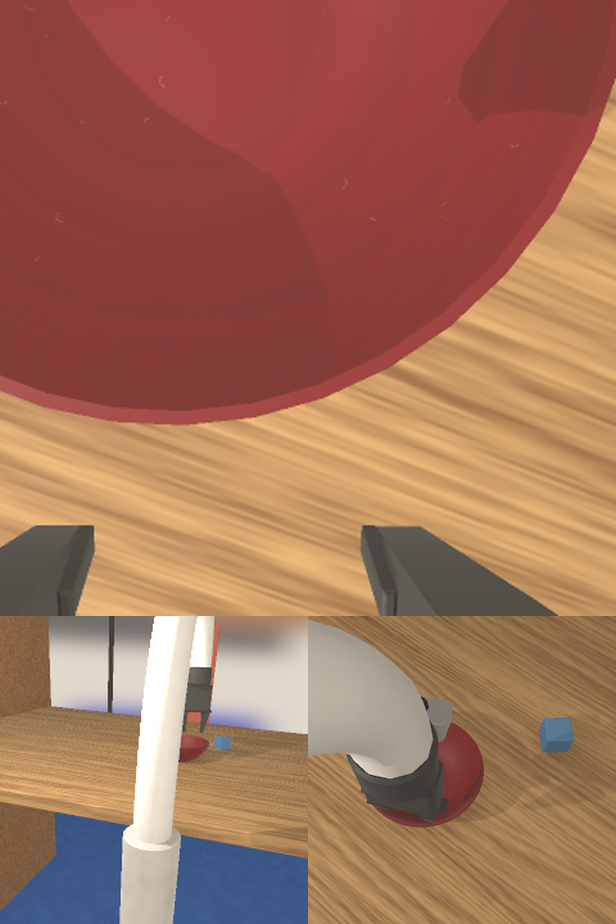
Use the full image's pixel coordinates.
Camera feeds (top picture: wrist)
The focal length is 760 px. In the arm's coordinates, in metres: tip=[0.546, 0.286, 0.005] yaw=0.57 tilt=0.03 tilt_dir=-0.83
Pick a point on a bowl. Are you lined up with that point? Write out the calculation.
Bowl: pixel (163, 177)
Going straight down, the gripper lands at: (227, 413)
Gap right in the picture ~ -0.015 m
Gap up in the picture ~ 0.039 m
Picture right, in the arm's axes = (cos(yaw), sin(yaw)) = (cos(0.57), sin(0.57)) = (0.842, 0.540)
Picture up, in the arm's axes = (-sin(yaw), cos(yaw)) = (-0.540, 0.842)
Move = gap right * picture right + gap up * picture up = -0.015 * (0.842, 0.540) + 0.039 * (-0.540, 0.842) = (-0.034, 0.025) m
Target = tip + move = (0.546, 0.286) + (-0.034, 0.025) = (0.512, 0.311) m
Length of the move = sqrt((-0.034)**2 + 0.025**2) = 0.042 m
Lined up (within 0.02 m)? 0.042 >= 0.02, so no
